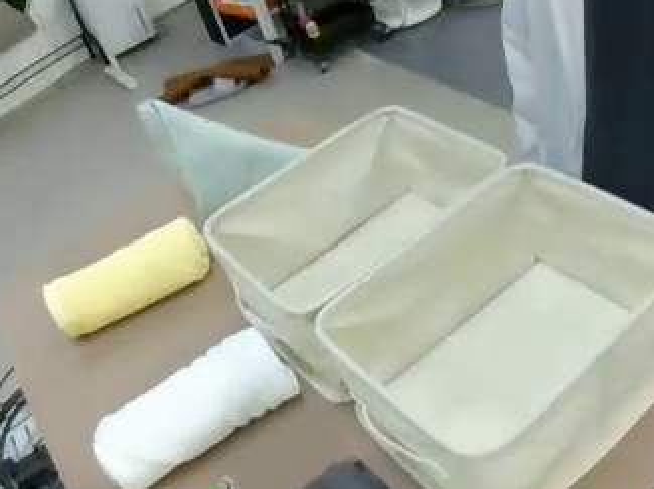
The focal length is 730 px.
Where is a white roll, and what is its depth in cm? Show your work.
Location: (238, 381)
Opposite edges: (169, 376), (213, 446)
Span in the image = √((213 - 169)² + (446 - 376)²) = 83 px
Physical span ≈ 8.3 cm
Depth = focal length · physical span / span in the image = 730 · 8.3 / 83 = 73.0 cm
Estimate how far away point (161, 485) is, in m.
0.72
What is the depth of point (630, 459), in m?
0.62
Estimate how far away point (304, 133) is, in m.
1.11
